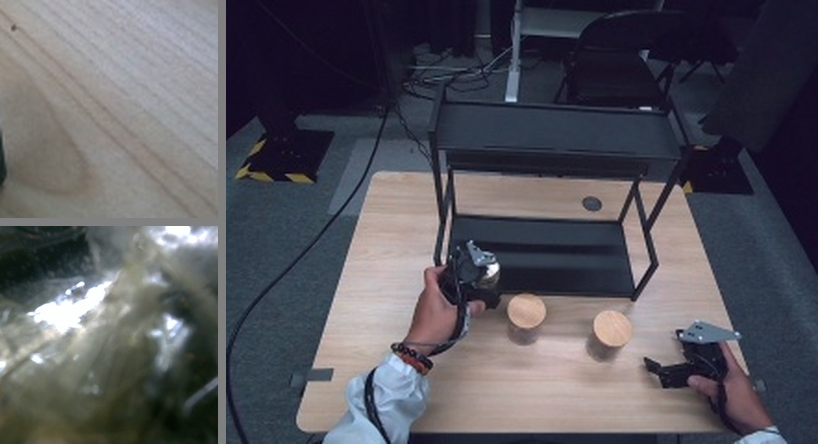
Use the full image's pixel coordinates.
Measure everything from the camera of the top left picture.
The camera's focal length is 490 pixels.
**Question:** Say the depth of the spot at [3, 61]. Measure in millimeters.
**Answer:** 111

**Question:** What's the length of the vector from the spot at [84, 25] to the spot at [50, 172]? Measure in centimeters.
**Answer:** 3.3

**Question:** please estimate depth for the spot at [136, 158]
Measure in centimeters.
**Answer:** 9.9

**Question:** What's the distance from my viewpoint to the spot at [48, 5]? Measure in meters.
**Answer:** 0.115

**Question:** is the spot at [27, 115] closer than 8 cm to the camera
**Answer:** No.

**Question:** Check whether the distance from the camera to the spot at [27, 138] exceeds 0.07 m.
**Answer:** Yes.

